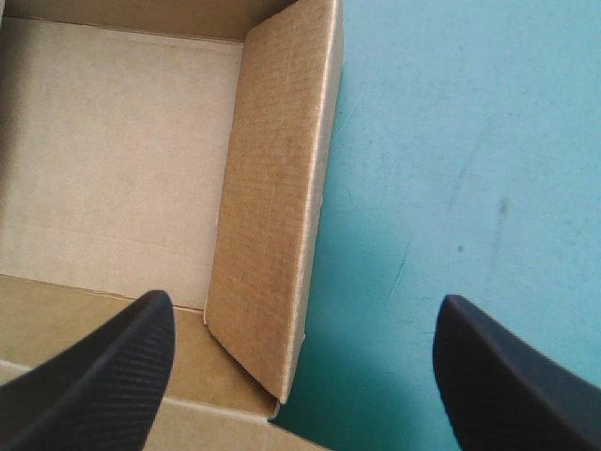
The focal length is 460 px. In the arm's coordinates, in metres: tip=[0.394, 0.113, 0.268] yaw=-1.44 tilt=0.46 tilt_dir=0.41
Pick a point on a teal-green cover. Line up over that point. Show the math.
Teal-green cover: pixel (464, 182)
Where the gripper would land: (336, 276)
Gap right in the image ≈ 0.079 m
Gap up in the image ≈ 0.061 m
Image right, in the arm's axes = (cos(yaw), sin(yaw)) = (cos(-1.44), sin(-1.44)) = (0.130, -0.991)
Image up, in the arm's axes = (-sin(yaw), cos(yaw)) = (0.991, 0.130)
Move = gap right × image right + gap up × image up = 0.079 × (0.130, -0.991) + 0.061 × (0.991, 0.130) = (0.071, -0.070) m
Goal = tip + move = (0.394, 0.113) + (0.071, -0.070) = (0.465, 0.043) m
Length of the move = √(0.071² + (-0.070)²) = 0.100 m
Lined up to begin with (within 0.02 m)? 0.100 ≥ 0.02, so no
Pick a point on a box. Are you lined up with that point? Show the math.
Box: pixel (165, 126)
Where the gripper would land: (336, 276)
Gap right in the image ≈ -0.117 m
Gap up in the image ≈ 0.097 m
Image right, in the arm's axes = (cos(yaw), sin(yaw)) = (cos(-1.44), sin(-1.44)) = (0.130, -0.991)
Image up, in the arm's axes = (-sin(yaw), cos(yaw)) = (0.991, 0.130)
Move = gap right × image right + gap up × image up = -0.117 × (0.130, -0.991) + 0.097 × (0.991, 0.130) = (0.081, 0.129) m
Goal = tip + move = (0.394, 0.113) + (0.081, 0.129) = (0.475, 0.242) m
Length of the move = √(0.081² + 0.129²) = 0.152 m
Lined up (within 0.02 m)? 0.152 ≥ 0.02, so no
